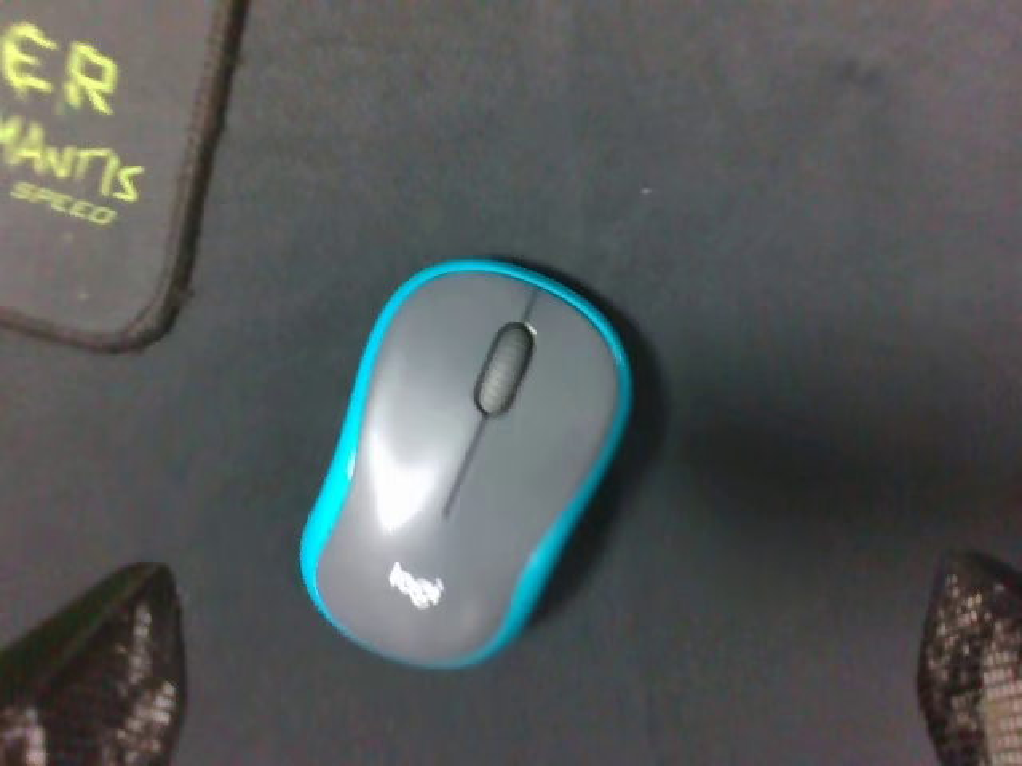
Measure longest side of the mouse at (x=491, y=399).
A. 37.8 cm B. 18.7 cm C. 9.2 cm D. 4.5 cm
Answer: C.
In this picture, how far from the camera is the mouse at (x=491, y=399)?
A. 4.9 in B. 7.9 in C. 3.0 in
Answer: B.
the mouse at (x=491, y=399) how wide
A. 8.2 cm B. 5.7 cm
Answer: B.
